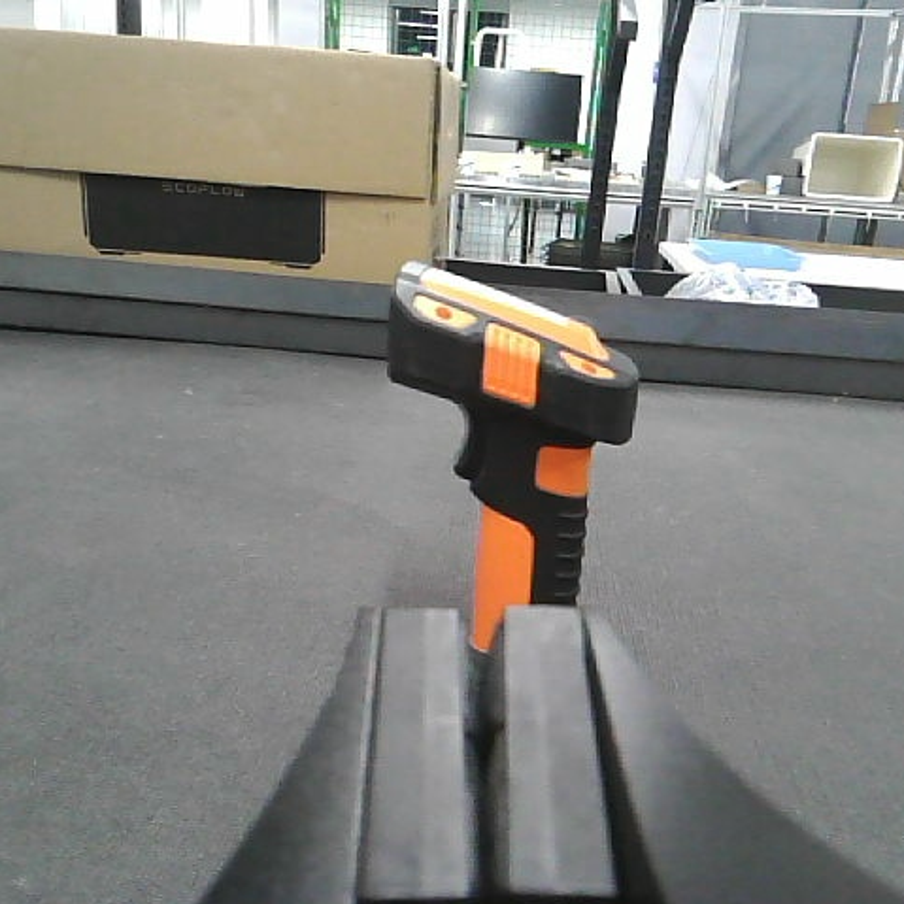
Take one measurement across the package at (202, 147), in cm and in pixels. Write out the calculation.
Actual size ≈ 21.5 cm
Edge pixels: (192, 265), (211, 43)
Size in the image = sqrt((211 - 192)^2 + (265 - 43)^2) = 223 px
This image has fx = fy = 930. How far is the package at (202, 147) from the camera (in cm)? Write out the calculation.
Distance from the camera = focal length * actual size / size in the image = 930 * 21.5 / 223 = 89.7 cm
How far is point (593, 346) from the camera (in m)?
0.350
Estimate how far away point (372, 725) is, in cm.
9.2
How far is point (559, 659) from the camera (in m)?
0.104
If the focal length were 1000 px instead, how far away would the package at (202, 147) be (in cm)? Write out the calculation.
Distance from the camera = focal length * actual size / size in the image = 1000 * 21.5 / 223 = 96.4 cm
